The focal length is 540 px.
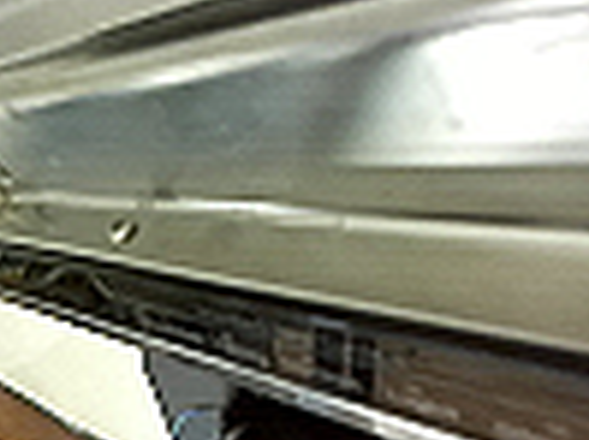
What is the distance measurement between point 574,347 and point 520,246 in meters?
0.032

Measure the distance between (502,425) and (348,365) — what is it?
0.179 ft

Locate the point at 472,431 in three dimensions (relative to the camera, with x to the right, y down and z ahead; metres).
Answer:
(0.061, 0.073, 0.188)

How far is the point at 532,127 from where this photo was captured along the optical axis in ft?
0.477

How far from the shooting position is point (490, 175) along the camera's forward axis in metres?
0.161

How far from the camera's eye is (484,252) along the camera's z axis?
0.563 ft

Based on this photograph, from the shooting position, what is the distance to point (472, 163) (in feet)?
0.529

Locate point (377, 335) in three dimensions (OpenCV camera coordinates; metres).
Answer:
(0.029, 0.041, 0.190)

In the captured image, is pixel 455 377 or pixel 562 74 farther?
pixel 455 377

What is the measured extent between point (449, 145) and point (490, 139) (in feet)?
0.040

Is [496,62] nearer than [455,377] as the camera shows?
Yes

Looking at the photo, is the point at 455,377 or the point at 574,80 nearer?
the point at 574,80

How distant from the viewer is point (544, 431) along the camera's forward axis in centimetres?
17.3

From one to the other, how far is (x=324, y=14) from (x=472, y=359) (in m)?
0.116

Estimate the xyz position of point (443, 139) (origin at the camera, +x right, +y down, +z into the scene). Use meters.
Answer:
(0.043, -0.023, 0.160)

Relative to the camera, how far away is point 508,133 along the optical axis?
149 mm

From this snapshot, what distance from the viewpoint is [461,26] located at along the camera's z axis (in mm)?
135

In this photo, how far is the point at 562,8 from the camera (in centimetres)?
12.2

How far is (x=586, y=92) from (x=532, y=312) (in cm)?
6.2

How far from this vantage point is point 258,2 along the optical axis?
0.156 meters

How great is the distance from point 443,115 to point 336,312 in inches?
3.03
